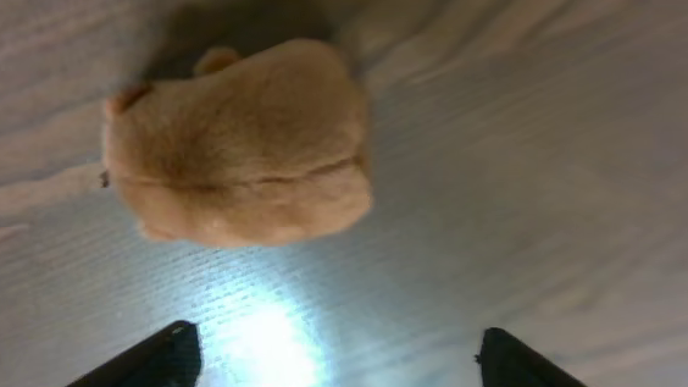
Query: How far in the gripper's pointing direction does the plush toy lie beyond the fingertips?
Result: 0.067 m.
Query: Vertical offset of the plush toy w.r.t. gripper axis, tool frame.
Result: Up by 0.030 m.
Query: How far should you strafe to line up with the plush toy?
Result: Left by 0.037 m.
